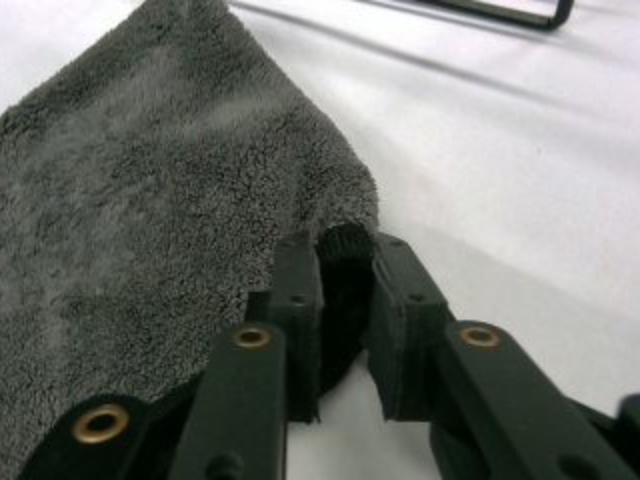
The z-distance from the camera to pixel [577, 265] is 0.109 m.
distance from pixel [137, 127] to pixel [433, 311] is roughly 0.141 m
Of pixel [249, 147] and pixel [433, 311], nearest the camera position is pixel [433, 311].
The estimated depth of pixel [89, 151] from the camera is 0.168 m.
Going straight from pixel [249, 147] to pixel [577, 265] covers 0.095 m.
